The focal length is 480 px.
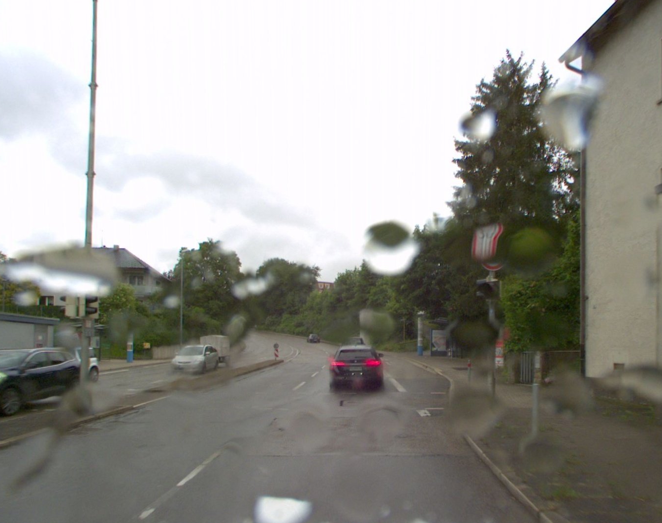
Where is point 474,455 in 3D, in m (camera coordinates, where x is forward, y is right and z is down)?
(6.26, 2.00, 2.66)

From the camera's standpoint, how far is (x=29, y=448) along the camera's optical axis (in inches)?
304

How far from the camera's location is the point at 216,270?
6112 centimetres

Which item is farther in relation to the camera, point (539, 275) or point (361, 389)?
point (539, 275)

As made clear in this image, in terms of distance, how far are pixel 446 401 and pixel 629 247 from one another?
5.73 metres

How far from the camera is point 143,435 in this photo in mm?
8370

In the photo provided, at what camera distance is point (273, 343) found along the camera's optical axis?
36.8m

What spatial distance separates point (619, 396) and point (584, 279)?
324 cm

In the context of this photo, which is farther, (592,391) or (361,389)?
(361,389)

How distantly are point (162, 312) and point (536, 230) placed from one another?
1690 inches

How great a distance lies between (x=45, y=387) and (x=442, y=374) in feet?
56.3

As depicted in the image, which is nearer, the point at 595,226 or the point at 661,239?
the point at 661,239

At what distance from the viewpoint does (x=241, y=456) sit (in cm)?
653

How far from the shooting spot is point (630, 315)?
431 inches

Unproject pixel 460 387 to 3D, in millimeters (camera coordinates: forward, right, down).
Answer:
(15380, 4337, 4175)

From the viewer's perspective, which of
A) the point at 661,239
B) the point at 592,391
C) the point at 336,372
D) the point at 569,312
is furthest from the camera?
the point at 569,312

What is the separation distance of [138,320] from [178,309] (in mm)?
3835

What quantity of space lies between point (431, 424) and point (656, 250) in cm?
485

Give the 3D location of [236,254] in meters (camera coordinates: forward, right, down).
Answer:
(64.51, -12.50, -0.59)

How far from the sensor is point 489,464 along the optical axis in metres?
5.55

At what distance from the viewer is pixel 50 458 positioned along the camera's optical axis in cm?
670

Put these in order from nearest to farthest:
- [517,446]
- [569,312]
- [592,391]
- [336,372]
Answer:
[517,446] < [592,391] < [336,372] < [569,312]

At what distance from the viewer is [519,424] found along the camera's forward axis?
314 inches
